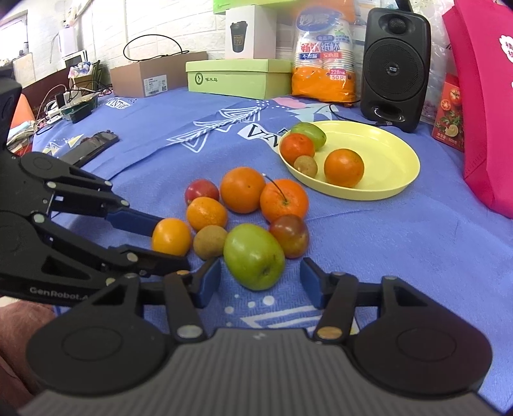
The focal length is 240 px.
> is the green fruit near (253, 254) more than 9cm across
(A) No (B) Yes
A
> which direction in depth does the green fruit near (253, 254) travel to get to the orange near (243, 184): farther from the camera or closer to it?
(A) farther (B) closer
A
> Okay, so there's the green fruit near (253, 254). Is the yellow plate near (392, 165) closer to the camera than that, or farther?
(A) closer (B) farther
B
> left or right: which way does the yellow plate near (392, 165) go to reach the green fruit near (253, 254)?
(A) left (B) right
A
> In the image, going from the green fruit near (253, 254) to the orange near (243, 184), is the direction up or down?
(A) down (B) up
B
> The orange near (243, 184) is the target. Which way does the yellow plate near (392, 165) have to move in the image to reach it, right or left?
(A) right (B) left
B
